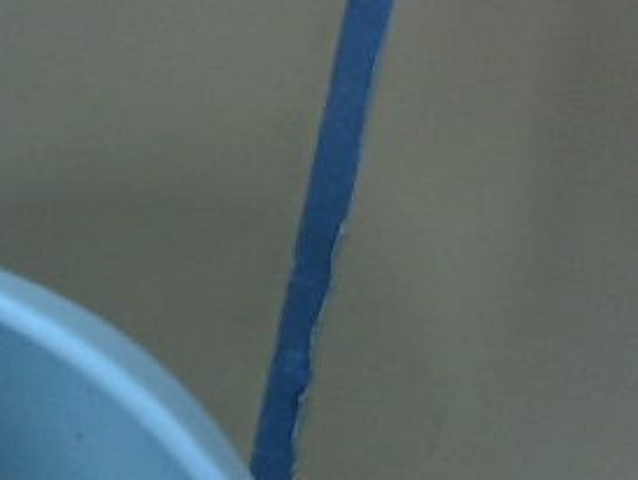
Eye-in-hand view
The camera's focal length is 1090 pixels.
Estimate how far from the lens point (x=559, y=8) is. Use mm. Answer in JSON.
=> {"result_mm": 245}
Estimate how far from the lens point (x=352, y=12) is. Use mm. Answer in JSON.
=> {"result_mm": 237}
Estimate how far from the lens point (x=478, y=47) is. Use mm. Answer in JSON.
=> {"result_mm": 243}
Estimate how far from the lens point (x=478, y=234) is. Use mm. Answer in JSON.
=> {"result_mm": 248}
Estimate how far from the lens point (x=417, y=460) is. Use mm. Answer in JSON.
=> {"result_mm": 250}
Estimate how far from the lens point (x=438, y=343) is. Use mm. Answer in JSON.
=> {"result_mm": 249}
